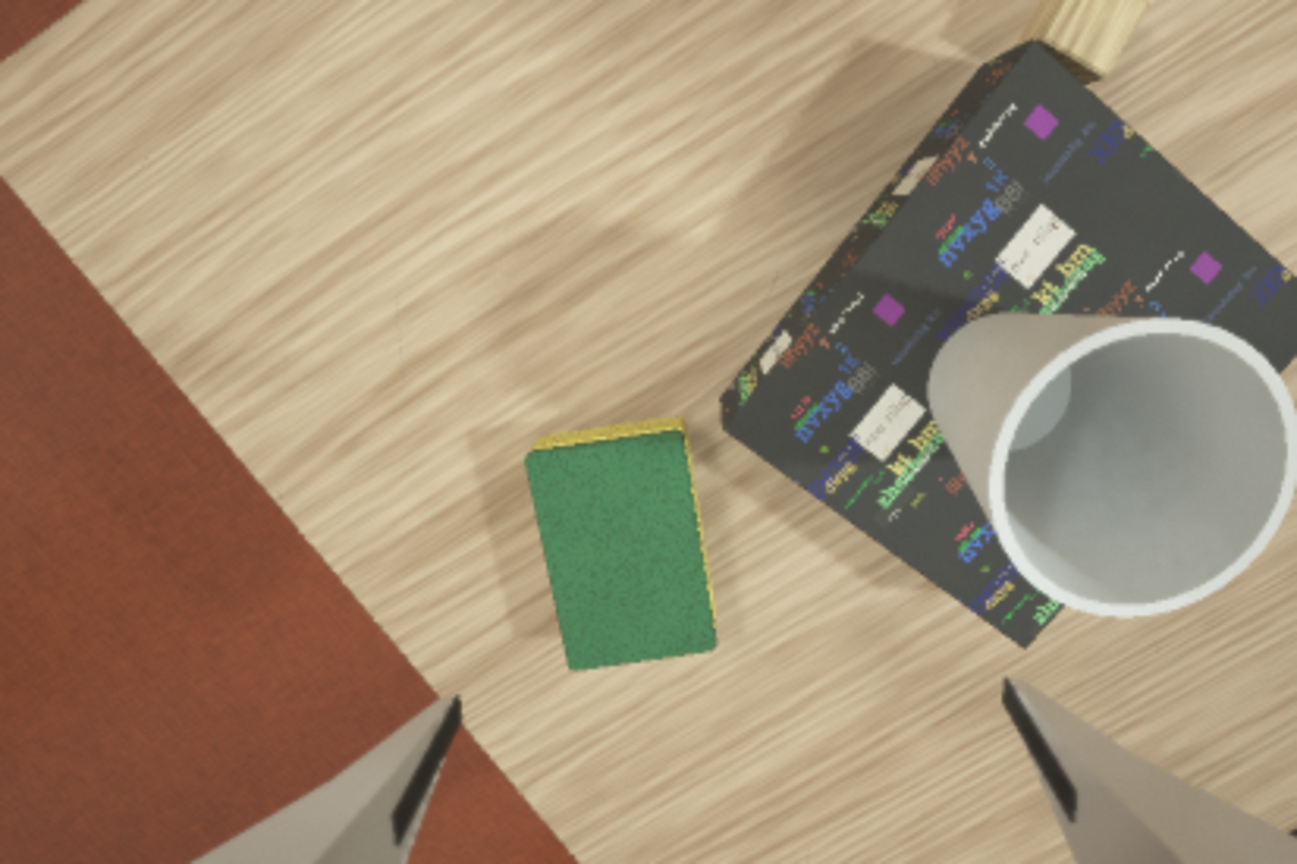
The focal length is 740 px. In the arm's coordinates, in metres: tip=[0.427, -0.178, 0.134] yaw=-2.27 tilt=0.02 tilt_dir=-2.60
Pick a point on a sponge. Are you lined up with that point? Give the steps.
Sponge: pixel (623, 541)
Where the gripper would land: (717, 420)
Gap right in the picture ≈ -0.037 m
Gap up in the picture ≈ -0.037 m
Picture right, in the arm's axes = (cos(yaw), sin(yaw)) = (cos(-2.27), sin(-2.27)) = (-0.644, -0.765)
Picture up, in the arm's axes = (-sin(yaw), cos(yaw)) = (0.765, -0.644)
Move = gap right × picture right + gap up × picture up = -0.037 × (-0.644, -0.765) + (-0.037) × (0.765, -0.644) = (-0.004, 0.052) m
Target = tip + move = (0.427, -0.178) + (-0.004, 0.052) = (0.423, -0.126) m
Distance to move = √((-0.004)² + 0.052²) = 0.052 m
Lined up (within 0.02 m)? 0.052 ≥ 0.02, so no
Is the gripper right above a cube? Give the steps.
Cube: pixel (1085, 20)
Where the gripper would land: (717, 420)
Gap right in the picture ≈ 0.122 m
Gap up in the picture ≈ 0.138 m
Picture right, in the arm's axes = (cos(yaw), sin(yaw)) = (cos(-2.27), sin(-2.27)) = (-0.644, -0.765)
Picture up, in the arm's axes = (-sin(yaw), cos(yaw)) = (0.765, -0.644)
Move = gap right × picture right + gap up × picture up = 0.122 × (-0.644, -0.765) + 0.138 × (0.765, -0.644) = (0.027, -0.182) m
Target = tip + move = (0.427, -0.178) + (0.027, -0.182) = (0.454, -0.360) m
Distance to move = √(0.027² + (-0.182)²) = 0.184 m
Lined up (within 0.02 m)? 0.184 ≥ 0.02, so no
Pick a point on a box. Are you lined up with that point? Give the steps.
Box: pixel (965, 256)
Where the gripper would land: (717, 420)
Gap right in the picture ≈ 0.080 m
Gap up in the picture ≈ 0.065 m
Picture right, in the arm's axes = (cos(yaw), sin(yaw)) = (cos(-2.27), sin(-2.27)) = (-0.644, -0.765)
Picture up, in the arm's axes = (-sin(yaw), cos(yaw)) = (0.765, -0.644)
Move = gap right × picture right + gap up × picture up = 0.080 × (-0.644, -0.765) + 0.065 × (0.765, -0.644) = (-0.002, -0.103) m
Target = tip + move = (0.427, -0.178) + (-0.002, -0.103) = (0.425, -0.281) m
Distance to move = √((-0.002)² + (-0.103)²) = 0.103 m
Lined up (within 0.02 m)? 0.103 ≥ 0.02, so no
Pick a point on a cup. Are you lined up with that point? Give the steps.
Cup: pixel (1119, 453)
Where the gripper would land: (717, 420)
Gap right in the picture ≈ 0.116 m
Gap up in the picture ≈ 0.008 m (as if seen from straight overhead; perspective puts the point's pixel below the landing spot)
Picture right, in the arm's axes = (cos(yaw), sin(yaw)) = (cos(-2.27), sin(-2.27)) = (-0.644, -0.765)
Picture up, in the arm's axes = (-sin(yaw), cos(yaw)) = (0.765, -0.644)
Move = gap right × picture right + gap up × picture up = 0.116 × (-0.644, -0.765) + 0.008 × (0.765, -0.644) = (-0.069, -0.094) m
Target = tip + move = (0.427, -0.178) + (-0.069, -0.094) = (0.358, -0.272) m
Distance to move = √((-0.069)² + (-0.094)²) = 0.117 m
Lined up (within 0.02 m)? 0.117 ≥ 0.02, so no
